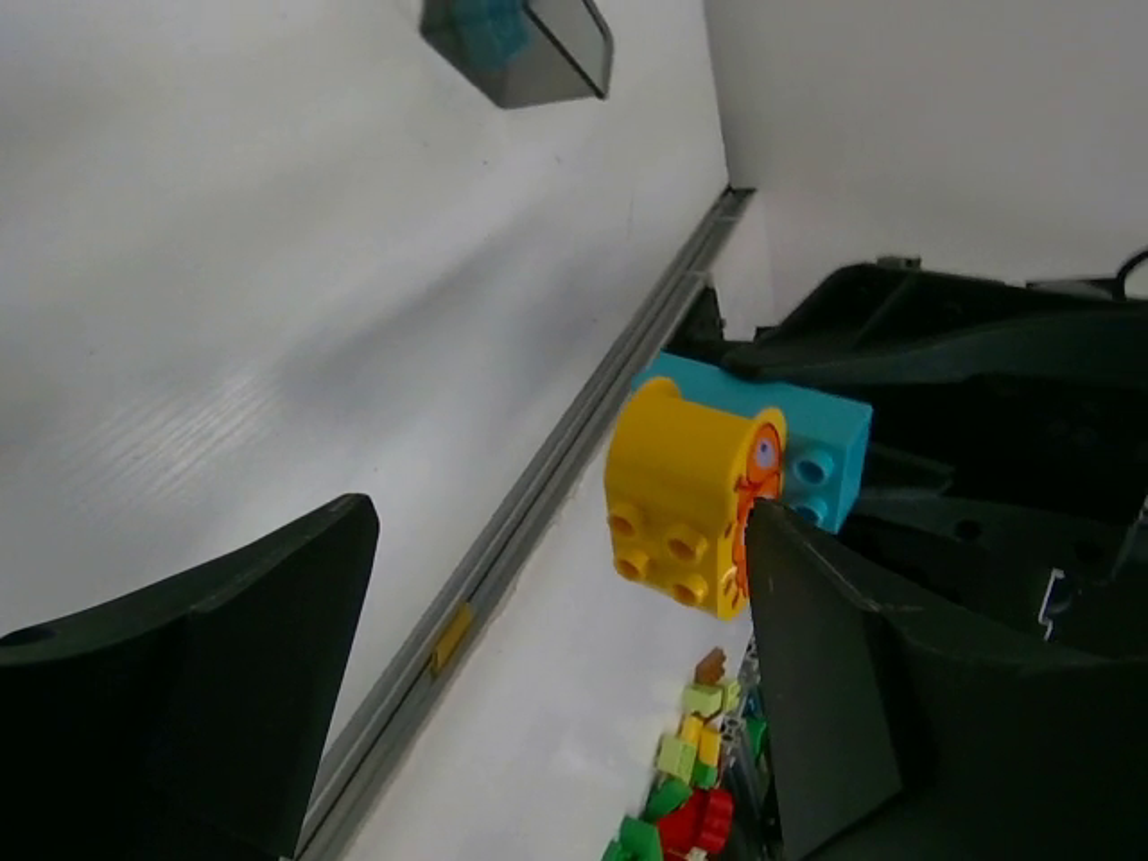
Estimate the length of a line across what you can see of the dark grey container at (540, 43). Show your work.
Physical span ≈ 8.9 cm
Opposite edges: (440, 54), (612, 54)
Span in the image = 612 − 440 = 172 px
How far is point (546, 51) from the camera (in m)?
0.33
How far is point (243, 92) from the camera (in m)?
0.26
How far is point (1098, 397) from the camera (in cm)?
20.6
